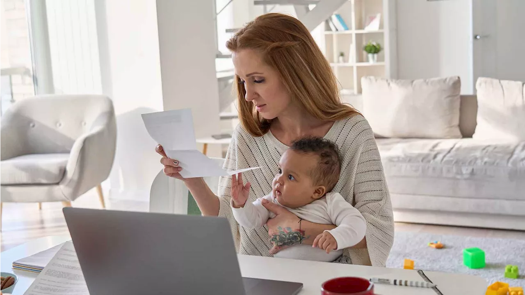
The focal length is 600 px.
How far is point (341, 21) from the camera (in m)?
6.723
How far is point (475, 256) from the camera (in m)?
2.926
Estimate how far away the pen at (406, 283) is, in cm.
108.7
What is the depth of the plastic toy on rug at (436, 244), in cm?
328.3
